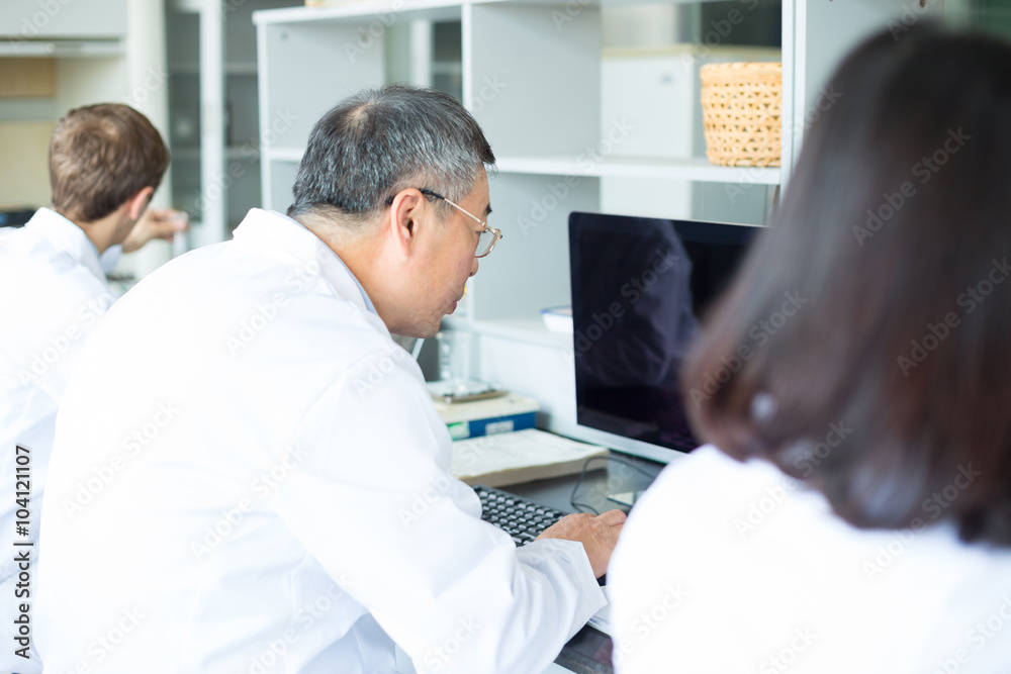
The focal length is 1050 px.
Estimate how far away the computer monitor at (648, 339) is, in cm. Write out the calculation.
Edge pixels: (668, 219), (668, 449)
True size ≈ 36.2 cm
Size in pixels = 449 − 219 = 230 px
Distance = focal length × true size ÷ size in pixels = 1050 × 36.2 ÷ 230 = 165.3 cm
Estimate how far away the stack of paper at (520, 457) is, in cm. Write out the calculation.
Edge pixels: (453, 474), (606, 449)
True size ≈ 28.2 cm
Size in pixels = √((606 − 453)² + (474 − 449)²) = 155 px
Distance = focal length × true size ÷ size in pixels = 1050 × 28.2 ÷ 155 = 191.0 cm
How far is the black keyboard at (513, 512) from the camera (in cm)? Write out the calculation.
Edge pixels: (472, 486), (562, 517)
True size ≈ 14.5 cm
Size in pixels = √((562 − 472)² + (517 − 486)²) = 95 px
Distance = focal length × true size ÷ size in pixels = 1050 × 14.5 ÷ 95 = 160.3 cm
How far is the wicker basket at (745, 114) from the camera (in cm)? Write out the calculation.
Edge pixels: (740, 62), (740, 166)
True size ≈ 15.4 cm
Size in pixels = 166 − 62 = 104 px
Distance = focal length × true size ÷ size in pixels = 1050 × 15.4 ÷ 104 = 155.5 cm
